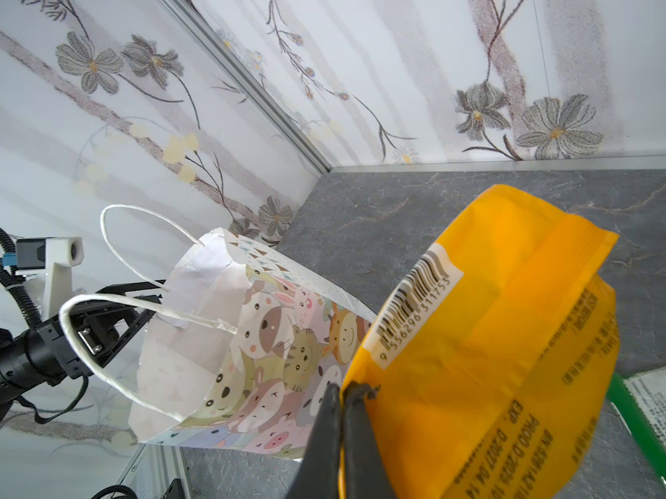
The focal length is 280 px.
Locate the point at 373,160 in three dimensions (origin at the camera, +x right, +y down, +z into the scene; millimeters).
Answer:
(105, -212, 707)

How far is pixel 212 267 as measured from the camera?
40.2 centimetres

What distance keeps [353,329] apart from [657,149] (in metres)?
0.421

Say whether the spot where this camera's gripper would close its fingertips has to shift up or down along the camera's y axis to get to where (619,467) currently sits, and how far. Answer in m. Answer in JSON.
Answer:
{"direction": "down", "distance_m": 0.121}

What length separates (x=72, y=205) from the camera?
0.579 meters

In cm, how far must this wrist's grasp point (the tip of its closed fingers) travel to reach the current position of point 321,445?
2.7

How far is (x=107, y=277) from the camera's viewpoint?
0.634 meters

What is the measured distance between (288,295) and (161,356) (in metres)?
0.165

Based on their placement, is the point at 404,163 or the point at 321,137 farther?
the point at 321,137

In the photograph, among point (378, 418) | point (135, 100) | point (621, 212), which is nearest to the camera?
point (378, 418)

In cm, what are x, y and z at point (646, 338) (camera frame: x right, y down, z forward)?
(28.8, 7.7, 25.2)

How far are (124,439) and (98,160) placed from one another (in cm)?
61.3

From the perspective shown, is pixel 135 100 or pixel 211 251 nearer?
pixel 211 251

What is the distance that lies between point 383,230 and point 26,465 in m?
0.856

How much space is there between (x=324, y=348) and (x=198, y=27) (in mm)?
700

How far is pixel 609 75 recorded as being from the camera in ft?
0.985

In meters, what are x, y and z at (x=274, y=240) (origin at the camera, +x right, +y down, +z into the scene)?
(-0.170, -0.026, 0.844)

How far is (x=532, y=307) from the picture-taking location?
85mm

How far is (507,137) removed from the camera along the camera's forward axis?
43.7 centimetres

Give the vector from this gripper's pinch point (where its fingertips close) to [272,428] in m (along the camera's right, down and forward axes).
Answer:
(-0.056, 0.104, 0.166)

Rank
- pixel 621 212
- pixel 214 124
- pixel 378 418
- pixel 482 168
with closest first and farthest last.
pixel 378 418
pixel 621 212
pixel 482 168
pixel 214 124

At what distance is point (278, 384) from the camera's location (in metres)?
0.248

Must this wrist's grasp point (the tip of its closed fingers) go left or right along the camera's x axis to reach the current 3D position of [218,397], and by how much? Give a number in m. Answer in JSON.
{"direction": "left", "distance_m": 0.083}

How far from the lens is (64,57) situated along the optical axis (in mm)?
530

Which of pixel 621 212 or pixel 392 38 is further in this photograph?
pixel 392 38

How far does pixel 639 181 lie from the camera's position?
31.1 centimetres

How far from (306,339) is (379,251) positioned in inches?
11.49
